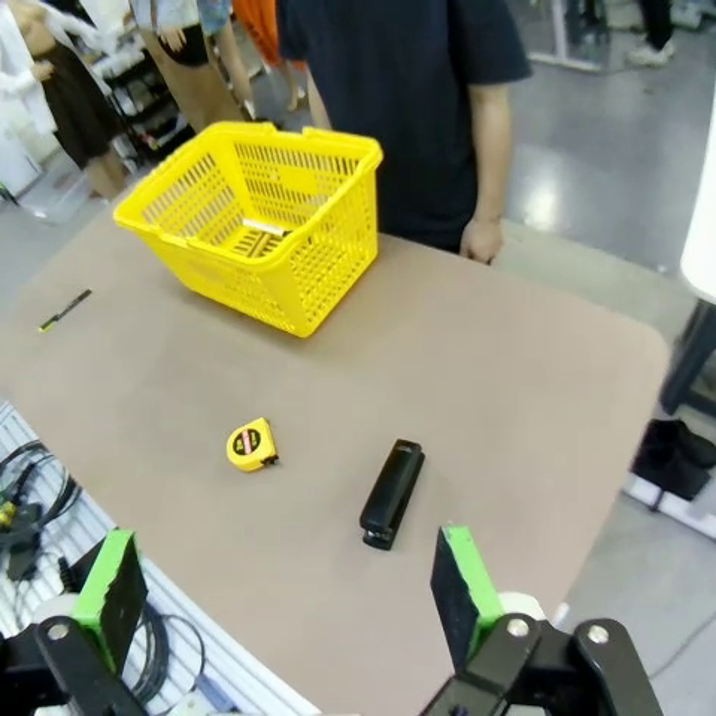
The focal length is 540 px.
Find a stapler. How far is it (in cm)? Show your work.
Position in the image: (393, 491)
Edges: (370, 546), (410, 442)
Size in pixels = √((410 - 370)² + (546 - 442)²) = 111 px
True size ≈ 12.1 cm
Distance from the camera = focal length × true size / size in pixels = 540 × 12.1 / 111 = 58.9 cm
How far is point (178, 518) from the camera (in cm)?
66.3
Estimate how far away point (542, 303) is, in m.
0.67
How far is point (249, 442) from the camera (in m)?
0.67
